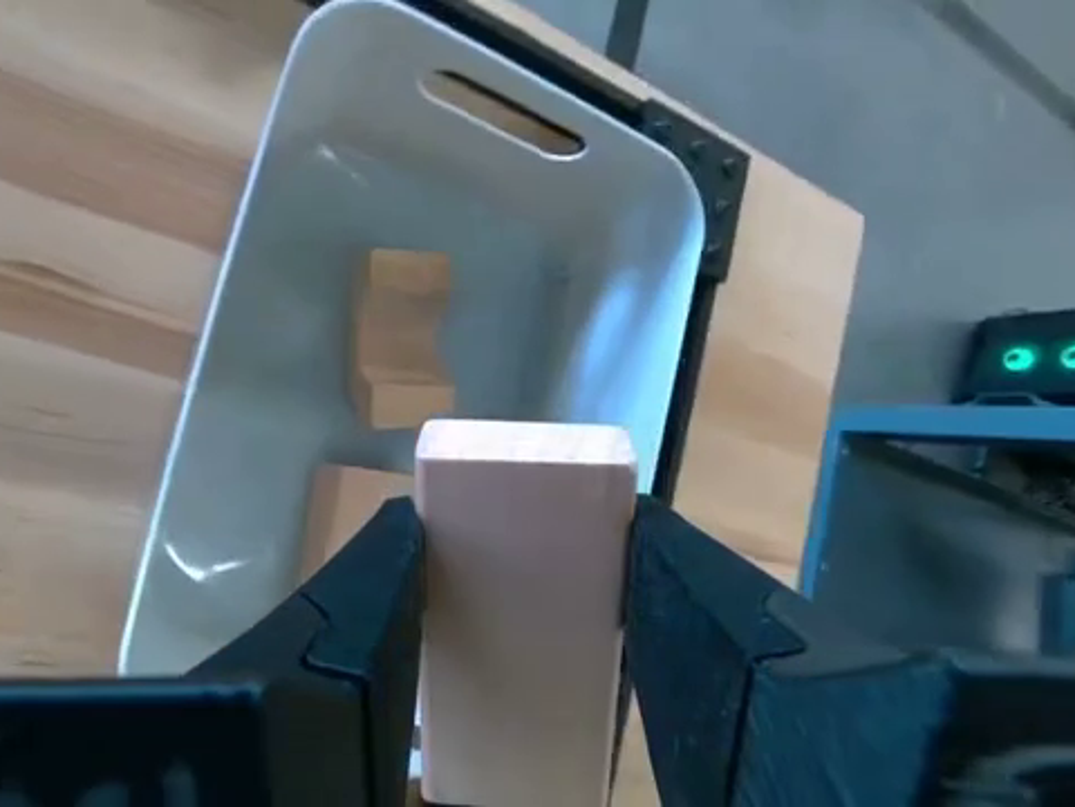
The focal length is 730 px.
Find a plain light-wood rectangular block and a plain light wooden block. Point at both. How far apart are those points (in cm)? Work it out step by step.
Plain light-wood rectangular block: pixel (350, 492), depth ≈ 24.3 cm
Plain light wooden block: pixel (399, 384), depth ≈ 24.8 cm
Offset across the image ≈ 3.9 cm
Depth offset = 24.8 - 24.3 = 0.5 cm
Straight-line distance = √(offset across the image² + depth offset²) = √(3.9² + 0.5²) = 3.9 cm
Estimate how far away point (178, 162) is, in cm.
24.5
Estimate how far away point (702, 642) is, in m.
0.072
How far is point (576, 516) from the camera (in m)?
0.098
